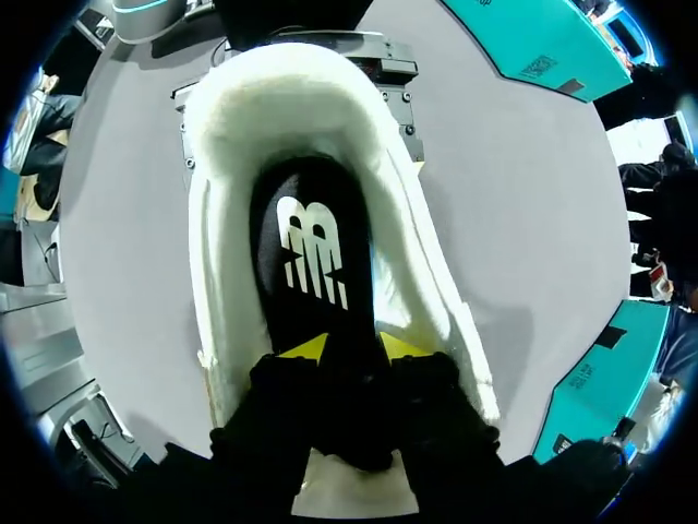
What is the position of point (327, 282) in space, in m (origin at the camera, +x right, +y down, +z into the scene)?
(-0.013, 0.015, 0.110)

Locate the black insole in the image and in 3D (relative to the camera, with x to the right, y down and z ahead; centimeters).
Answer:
(311, 250), at (-2.0, 0.0, 10.7)

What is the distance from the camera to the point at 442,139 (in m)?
0.16

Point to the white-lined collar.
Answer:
[219, 164]

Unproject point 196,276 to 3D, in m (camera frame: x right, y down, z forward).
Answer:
(-0.051, 0.008, 0.062)

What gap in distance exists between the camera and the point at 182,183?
0.453 ft

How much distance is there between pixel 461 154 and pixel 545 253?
131mm

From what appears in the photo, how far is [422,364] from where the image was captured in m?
0.07

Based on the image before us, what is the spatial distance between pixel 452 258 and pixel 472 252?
0.064 ft

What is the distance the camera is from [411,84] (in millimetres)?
153

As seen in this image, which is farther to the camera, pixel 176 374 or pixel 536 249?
pixel 536 249

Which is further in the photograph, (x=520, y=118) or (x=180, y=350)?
(x=520, y=118)

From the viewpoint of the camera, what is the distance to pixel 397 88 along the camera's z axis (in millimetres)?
108

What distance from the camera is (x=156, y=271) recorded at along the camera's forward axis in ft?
0.45

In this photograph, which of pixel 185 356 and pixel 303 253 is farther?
pixel 185 356

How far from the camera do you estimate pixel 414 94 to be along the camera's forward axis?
0.15 m

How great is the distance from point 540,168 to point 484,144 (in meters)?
0.08

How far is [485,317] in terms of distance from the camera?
0.539 feet
